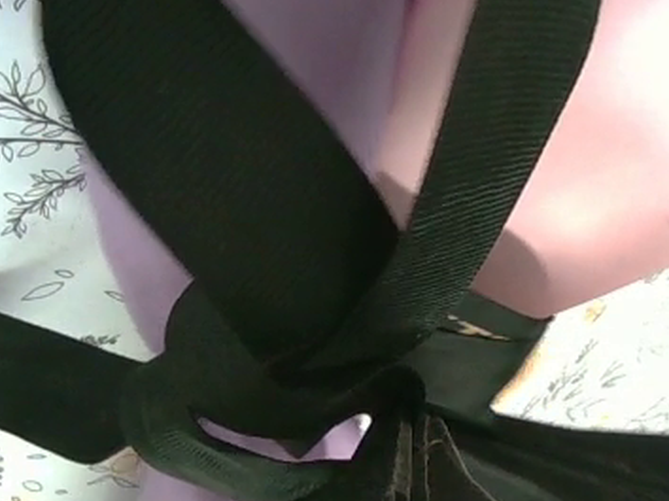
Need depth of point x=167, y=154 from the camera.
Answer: Roughly 4.2 inches from the viewpoint.
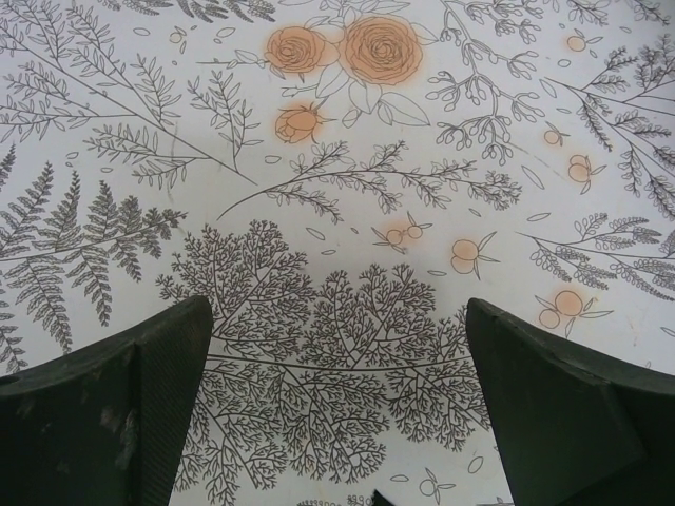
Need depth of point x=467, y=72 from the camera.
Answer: Roughly 7.7 inches from the viewpoint.
